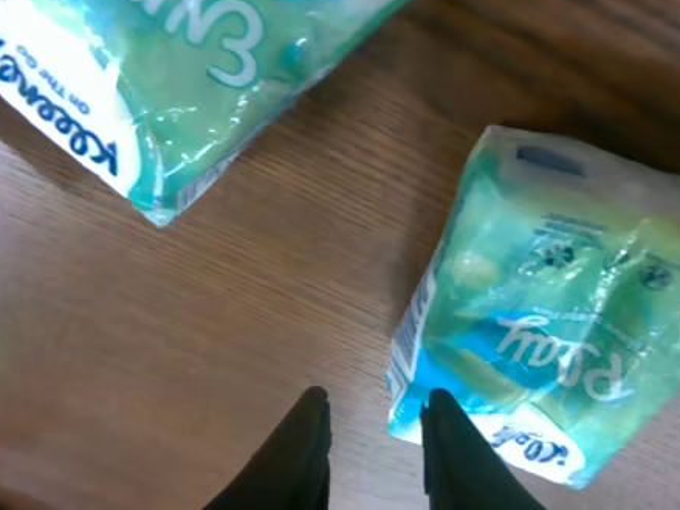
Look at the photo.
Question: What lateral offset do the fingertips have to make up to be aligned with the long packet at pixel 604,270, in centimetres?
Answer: right by 3.8

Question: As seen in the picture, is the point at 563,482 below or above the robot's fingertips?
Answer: below

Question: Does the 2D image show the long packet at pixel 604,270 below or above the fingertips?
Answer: above

